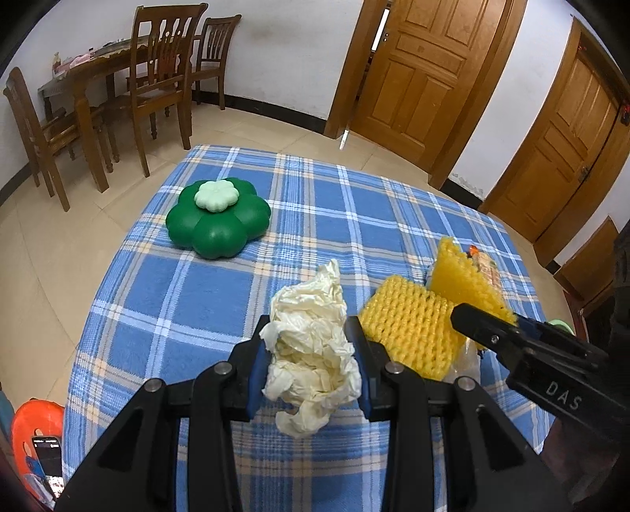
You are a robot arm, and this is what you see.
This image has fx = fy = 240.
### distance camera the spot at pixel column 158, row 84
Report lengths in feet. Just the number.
2.5

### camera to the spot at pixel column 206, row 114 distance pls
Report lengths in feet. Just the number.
5.5

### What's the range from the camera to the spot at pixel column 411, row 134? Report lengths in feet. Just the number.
5.4

